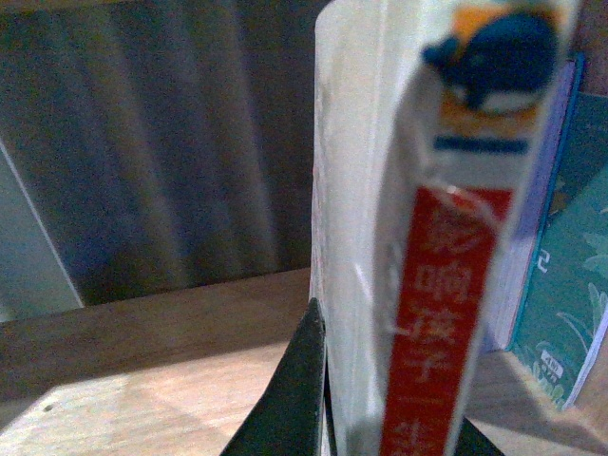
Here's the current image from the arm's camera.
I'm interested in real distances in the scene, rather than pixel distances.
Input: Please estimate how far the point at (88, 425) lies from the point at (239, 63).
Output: Approx. 410 mm
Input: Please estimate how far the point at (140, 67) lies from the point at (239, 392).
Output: Approx. 378 mm
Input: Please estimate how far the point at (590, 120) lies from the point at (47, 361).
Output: Approx. 527 mm
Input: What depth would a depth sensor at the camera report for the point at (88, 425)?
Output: Approx. 328 mm
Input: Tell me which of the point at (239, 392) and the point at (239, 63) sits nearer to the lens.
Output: The point at (239, 392)
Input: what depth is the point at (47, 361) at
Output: Approx. 406 mm
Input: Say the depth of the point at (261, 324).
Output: Approx. 421 mm
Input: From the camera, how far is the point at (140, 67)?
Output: Approx. 442 mm
